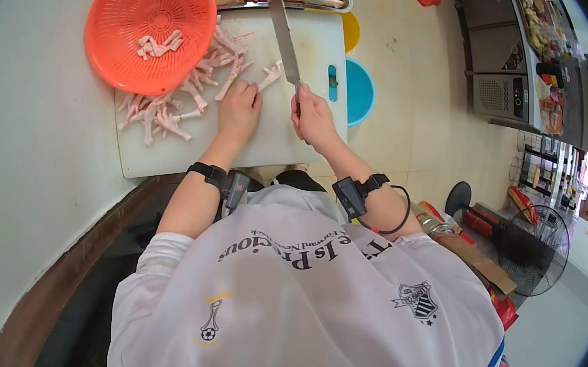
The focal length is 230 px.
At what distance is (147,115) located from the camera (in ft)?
1.348

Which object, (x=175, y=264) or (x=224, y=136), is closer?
(x=175, y=264)

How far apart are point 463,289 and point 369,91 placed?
3.560 ft

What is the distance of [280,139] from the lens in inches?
20.72

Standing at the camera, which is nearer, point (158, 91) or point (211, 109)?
point (158, 91)

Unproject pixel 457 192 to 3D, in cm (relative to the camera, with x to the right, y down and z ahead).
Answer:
(176.3, 9.5, 196.6)

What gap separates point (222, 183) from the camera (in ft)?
1.321

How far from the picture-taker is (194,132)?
0.490 meters

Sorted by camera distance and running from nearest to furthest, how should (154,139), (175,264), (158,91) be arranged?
(175,264), (158,91), (154,139)

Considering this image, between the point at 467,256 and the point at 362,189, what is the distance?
1.030 metres

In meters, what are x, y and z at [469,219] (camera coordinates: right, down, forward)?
(2.019, 0.399, 1.985)

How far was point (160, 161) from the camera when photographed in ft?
1.608

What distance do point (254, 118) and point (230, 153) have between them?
96 millimetres

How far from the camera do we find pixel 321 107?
1.305ft

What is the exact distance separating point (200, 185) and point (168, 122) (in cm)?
20.2

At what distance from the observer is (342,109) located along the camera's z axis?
1.808 feet

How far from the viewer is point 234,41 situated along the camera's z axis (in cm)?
45.0

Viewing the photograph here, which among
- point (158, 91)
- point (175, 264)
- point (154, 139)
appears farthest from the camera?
point (154, 139)

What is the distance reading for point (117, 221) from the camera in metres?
0.442

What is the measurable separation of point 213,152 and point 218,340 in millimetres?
332

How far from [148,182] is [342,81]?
68.1cm

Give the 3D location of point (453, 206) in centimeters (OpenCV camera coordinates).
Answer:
(174.0, 23.8, 198.7)
